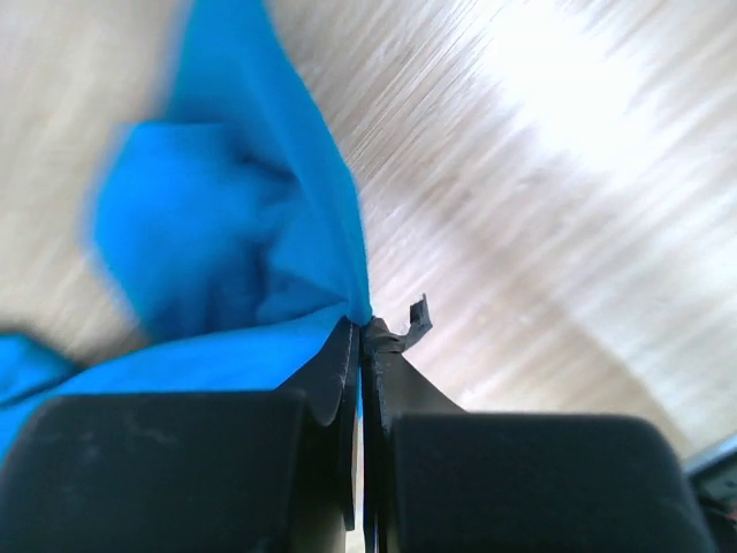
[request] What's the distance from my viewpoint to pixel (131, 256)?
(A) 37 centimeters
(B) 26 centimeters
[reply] B
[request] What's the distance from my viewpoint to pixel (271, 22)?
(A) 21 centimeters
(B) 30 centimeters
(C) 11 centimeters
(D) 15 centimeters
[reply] A
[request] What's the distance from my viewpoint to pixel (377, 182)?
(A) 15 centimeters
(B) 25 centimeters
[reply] B
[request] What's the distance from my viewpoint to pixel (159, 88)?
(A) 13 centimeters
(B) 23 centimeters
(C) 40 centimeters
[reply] B
